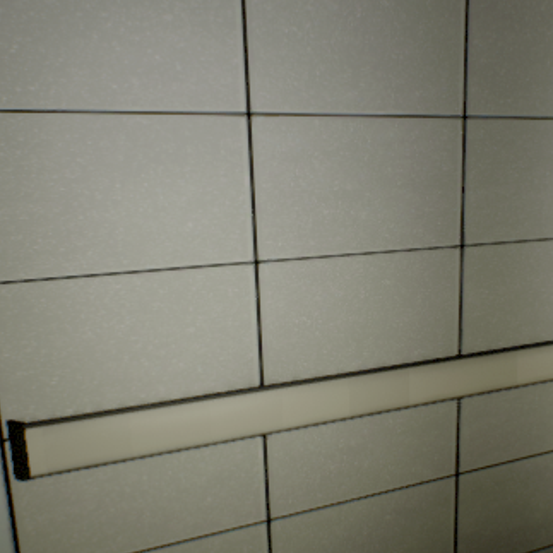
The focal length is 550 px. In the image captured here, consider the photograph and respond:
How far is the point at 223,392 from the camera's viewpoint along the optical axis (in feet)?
6.22

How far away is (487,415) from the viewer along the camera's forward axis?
88.2 inches

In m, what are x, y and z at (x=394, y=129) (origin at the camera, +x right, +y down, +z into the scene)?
(0.43, -0.53, 1.93)

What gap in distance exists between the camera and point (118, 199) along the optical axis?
1.76 meters

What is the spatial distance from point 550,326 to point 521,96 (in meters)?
0.97

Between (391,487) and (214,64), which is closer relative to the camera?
(214,64)

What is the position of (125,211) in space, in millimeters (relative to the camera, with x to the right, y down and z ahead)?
(-455, -202, 1768)

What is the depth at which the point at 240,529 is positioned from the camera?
205 centimetres

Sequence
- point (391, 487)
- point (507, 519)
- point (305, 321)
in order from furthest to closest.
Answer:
point (507, 519)
point (391, 487)
point (305, 321)

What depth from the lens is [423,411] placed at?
7.09 ft

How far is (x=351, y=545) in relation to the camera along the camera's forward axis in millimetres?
2185

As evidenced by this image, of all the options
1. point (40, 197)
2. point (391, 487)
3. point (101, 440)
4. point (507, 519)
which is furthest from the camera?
point (507, 519)

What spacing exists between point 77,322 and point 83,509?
633 millimetres

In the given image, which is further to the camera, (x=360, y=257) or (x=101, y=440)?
(x=360, y=257)

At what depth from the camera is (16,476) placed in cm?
180

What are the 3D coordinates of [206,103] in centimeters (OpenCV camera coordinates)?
(-21, -55, 177)

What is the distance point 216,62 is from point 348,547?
6.14 feet

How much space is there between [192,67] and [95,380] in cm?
104

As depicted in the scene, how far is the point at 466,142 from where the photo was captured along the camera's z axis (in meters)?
2.00

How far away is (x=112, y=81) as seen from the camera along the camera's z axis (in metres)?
1.69

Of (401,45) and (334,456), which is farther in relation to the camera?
(334,456)

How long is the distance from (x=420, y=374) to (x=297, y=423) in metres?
0.51

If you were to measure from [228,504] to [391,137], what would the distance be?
1447 millimetres
